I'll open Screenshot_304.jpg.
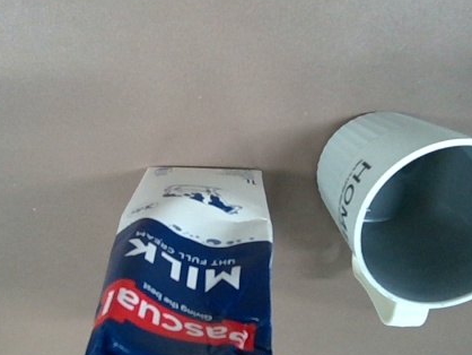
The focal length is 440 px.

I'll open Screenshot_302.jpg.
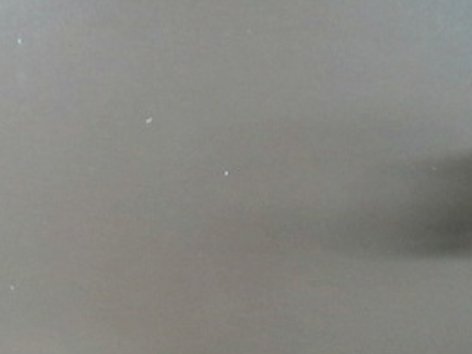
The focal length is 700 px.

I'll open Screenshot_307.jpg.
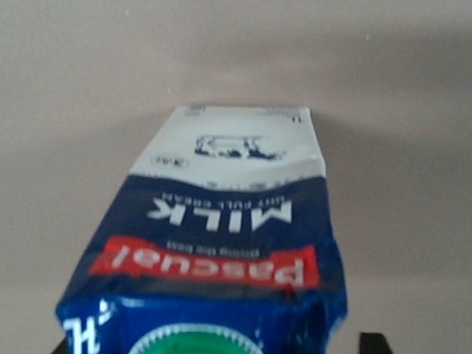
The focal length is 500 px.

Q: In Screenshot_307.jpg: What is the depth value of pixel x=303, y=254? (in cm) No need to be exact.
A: 13 centimetres
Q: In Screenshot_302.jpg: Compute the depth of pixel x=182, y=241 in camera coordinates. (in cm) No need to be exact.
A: 64 centimetres
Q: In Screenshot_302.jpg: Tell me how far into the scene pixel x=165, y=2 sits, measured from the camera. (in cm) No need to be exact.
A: 59 centimetres
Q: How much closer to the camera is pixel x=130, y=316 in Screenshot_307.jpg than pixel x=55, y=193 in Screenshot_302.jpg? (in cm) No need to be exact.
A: 50 centimetres
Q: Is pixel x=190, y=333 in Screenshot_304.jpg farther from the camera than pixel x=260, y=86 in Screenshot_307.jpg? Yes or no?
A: no
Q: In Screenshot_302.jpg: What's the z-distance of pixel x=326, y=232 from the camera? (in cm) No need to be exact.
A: 65 centimetres
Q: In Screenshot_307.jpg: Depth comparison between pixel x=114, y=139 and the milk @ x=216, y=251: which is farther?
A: pixel x=114, y=139
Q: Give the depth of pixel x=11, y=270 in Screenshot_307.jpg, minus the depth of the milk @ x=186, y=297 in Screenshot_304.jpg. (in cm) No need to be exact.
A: 19 centimetres
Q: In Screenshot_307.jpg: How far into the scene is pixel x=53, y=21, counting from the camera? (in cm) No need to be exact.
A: 27 centimetres
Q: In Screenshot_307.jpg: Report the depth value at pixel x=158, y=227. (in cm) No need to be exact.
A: 15 centimetres
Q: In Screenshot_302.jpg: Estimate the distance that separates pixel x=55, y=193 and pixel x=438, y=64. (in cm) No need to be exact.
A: 36 centimetres
